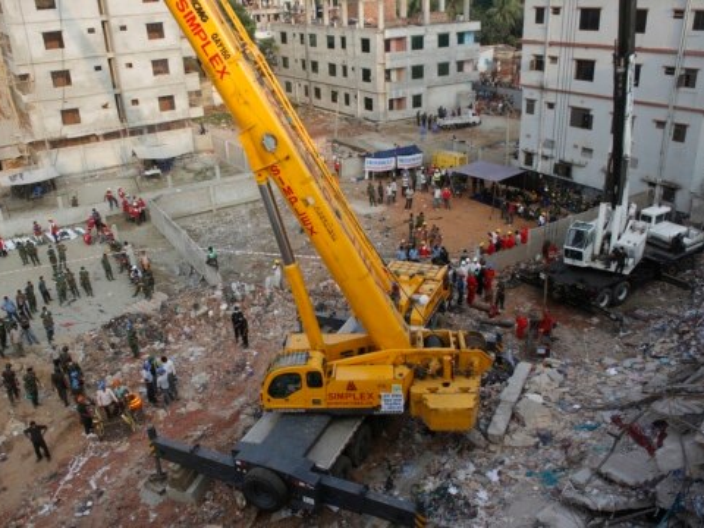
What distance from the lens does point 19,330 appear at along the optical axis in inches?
698

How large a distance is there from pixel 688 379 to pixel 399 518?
6.26 meters

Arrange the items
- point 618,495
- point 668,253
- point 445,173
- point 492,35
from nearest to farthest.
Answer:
point 618,495 < point 668,253 < point 445,173 < point 492,35

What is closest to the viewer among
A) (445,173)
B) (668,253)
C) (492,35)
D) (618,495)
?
(618,495)

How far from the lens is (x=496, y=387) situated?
536 inches

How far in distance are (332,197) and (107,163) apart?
26.0 meters

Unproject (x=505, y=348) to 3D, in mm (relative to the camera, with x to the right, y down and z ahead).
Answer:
(3827, 2108, 15757)

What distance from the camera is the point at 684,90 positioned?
2251cm

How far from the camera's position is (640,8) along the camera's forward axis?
22.9 m

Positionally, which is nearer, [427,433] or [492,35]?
[427,433]

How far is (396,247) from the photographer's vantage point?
897 inches

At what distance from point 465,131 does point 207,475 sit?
108 feet

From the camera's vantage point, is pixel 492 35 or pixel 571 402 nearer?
pixel 571 402

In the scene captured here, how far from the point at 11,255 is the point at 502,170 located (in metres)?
19.9

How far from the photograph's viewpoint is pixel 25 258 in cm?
2230

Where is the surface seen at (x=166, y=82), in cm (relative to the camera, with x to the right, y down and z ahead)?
(-1048, -1022, 3516)

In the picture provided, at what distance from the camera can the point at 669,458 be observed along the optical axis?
9.79m

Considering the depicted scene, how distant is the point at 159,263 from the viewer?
22.4 m

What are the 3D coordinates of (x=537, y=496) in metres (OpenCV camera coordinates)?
(3.03, 3.80, 10.32)

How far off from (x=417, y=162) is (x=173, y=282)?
13.7m

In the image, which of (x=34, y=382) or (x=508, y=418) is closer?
(x=508, y=418)

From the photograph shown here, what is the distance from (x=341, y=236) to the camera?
1059cm

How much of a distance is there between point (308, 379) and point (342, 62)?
34.9m
